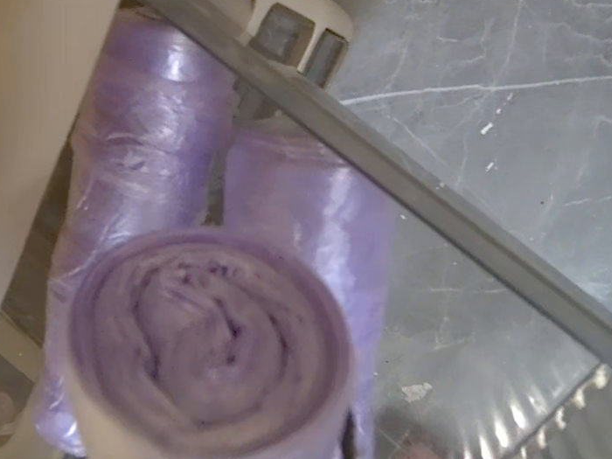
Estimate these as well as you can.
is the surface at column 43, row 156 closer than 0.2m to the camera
yes
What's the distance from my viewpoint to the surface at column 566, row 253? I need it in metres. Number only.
0.31
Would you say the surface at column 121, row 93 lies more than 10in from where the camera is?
no
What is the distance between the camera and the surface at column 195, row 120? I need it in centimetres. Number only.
13
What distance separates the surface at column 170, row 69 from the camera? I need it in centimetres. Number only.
12
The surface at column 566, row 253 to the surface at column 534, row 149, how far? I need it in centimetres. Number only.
5
